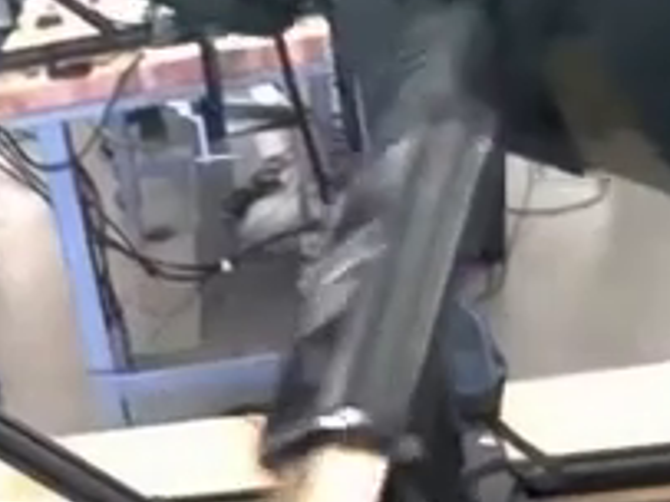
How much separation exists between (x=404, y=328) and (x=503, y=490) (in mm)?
639

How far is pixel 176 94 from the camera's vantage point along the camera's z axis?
1842 mm

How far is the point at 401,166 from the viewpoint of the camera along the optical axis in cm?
10.9

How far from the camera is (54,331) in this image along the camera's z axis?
9.093ft

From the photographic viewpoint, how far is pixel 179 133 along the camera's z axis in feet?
8.374

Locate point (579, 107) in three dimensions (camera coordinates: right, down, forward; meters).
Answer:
(0.032, -0.019, 0.161)

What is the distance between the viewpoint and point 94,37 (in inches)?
75.91

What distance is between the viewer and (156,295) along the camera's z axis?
240.6 cm

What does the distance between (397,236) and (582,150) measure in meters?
0.084

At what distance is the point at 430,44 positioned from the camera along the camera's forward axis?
12.3cm

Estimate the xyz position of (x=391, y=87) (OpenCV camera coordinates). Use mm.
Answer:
(5, -17, 121)

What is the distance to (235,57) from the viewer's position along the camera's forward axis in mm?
1831

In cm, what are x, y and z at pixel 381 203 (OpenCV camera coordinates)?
(0.4, -0.4, 10.5)

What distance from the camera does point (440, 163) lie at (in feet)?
0.355
